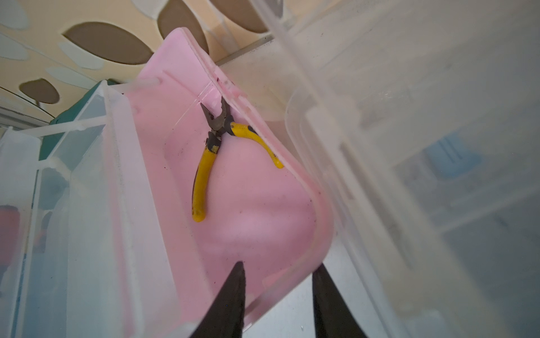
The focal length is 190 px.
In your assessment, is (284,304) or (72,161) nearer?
(284,304)

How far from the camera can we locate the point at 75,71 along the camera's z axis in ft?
1.110

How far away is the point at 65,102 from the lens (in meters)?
0.411

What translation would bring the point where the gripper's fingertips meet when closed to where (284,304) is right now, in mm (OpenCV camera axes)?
(10, 50, 54)

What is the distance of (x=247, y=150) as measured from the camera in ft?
0.695

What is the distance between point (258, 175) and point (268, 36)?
0.620 feet

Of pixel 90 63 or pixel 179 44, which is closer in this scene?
pixel 179 44

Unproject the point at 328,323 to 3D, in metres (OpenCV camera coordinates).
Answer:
(0.020, 0.052, 0.067)

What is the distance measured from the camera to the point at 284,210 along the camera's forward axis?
175 millimetres

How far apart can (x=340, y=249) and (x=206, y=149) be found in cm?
17.3

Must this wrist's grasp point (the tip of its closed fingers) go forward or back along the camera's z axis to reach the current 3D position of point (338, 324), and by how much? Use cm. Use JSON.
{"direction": "back", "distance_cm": 3.4}

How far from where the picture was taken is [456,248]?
4.45 inches

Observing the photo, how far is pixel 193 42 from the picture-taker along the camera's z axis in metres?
0.195

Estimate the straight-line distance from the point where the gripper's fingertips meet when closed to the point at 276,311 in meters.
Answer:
0.080

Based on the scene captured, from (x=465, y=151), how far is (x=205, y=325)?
0.554 ft

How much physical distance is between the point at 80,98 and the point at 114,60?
0.536 ft

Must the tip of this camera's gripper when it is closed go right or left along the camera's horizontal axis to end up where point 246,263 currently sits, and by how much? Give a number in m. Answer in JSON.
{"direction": "left", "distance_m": 0.023}

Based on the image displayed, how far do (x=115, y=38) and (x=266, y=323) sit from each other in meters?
0.396

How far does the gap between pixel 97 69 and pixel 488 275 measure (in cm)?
53.1

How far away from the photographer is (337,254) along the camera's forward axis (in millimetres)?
142

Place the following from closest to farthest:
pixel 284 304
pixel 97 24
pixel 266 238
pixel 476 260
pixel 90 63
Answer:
pixel 476 260, pixel 284 304, pixel 266 238, pixel 97 24, pixel 90 63

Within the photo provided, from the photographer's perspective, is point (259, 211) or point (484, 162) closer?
point (484, 162)

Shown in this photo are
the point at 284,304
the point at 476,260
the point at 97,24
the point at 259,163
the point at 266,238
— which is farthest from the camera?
the point at 97,24

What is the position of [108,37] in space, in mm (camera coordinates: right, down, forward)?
(-242, -180, 281)

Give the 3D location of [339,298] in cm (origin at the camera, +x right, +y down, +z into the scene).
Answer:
(2.6, 4.6, 7.1)

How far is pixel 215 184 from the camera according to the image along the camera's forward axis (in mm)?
221

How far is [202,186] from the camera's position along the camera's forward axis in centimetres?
21.9
